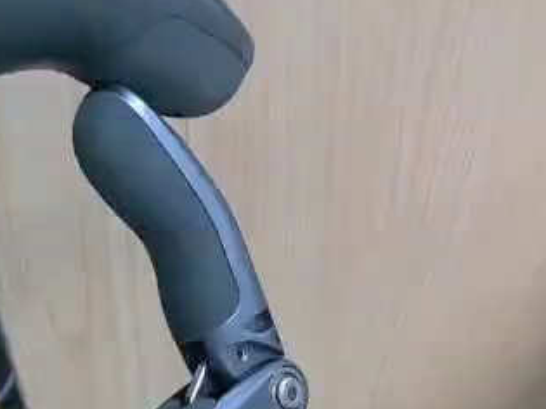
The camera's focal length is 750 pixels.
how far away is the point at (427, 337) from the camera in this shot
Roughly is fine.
46 centimeters
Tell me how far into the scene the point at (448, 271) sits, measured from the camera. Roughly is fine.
43 centimeters
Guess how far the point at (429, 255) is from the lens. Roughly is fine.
41 centimeters
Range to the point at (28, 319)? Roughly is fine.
28 centimeters
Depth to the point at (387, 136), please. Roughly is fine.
35 centimeters
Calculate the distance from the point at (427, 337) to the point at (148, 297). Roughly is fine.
21 centimeters
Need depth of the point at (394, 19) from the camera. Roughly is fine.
31 centimeters
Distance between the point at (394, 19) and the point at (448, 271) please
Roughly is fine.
17 centimeters
